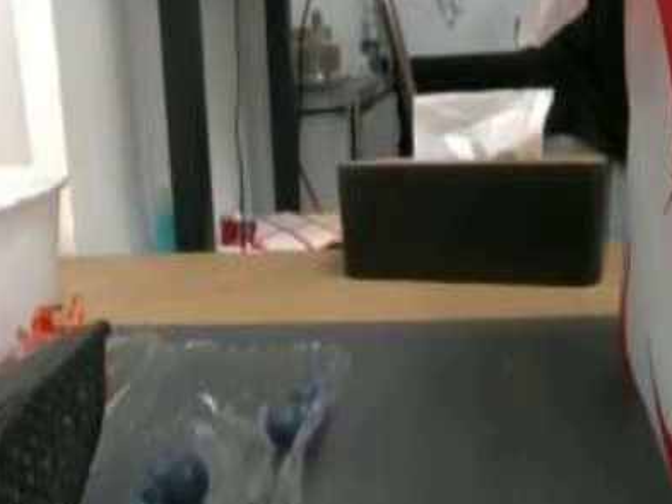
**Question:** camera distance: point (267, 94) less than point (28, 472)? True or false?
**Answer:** false

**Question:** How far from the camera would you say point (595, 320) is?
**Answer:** 59.8 cm

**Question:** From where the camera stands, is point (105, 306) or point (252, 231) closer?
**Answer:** point (105, 306)

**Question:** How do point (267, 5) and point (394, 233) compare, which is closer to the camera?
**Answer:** point (394, 233)

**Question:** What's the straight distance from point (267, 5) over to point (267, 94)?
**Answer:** 12.0 cm

